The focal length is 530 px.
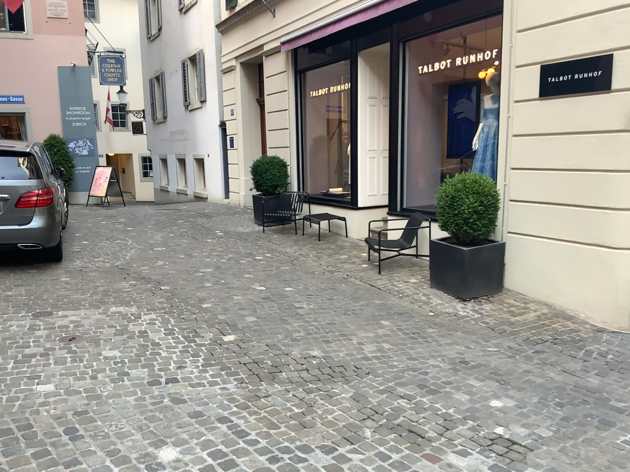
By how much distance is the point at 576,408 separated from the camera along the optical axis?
353 centimetres

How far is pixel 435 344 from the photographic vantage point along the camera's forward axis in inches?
184

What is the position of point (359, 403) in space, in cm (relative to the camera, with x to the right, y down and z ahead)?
(32, 107, 335)

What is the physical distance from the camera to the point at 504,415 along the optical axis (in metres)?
3.33

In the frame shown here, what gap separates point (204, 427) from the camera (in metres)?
2.89

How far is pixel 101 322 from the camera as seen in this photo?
462 centimetres

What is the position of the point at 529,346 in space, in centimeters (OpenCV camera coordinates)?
(201, 101, 482)

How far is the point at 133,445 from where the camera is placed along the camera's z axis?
268 cm

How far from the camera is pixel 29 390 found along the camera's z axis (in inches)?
126

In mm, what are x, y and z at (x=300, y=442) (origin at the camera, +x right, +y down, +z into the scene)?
(-50, 1098, 2797)

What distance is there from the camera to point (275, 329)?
15.5 feet

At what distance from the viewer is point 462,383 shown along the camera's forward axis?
12.5 feet

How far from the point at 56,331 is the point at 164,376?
133 cm

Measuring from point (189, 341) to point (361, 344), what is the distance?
1.44m
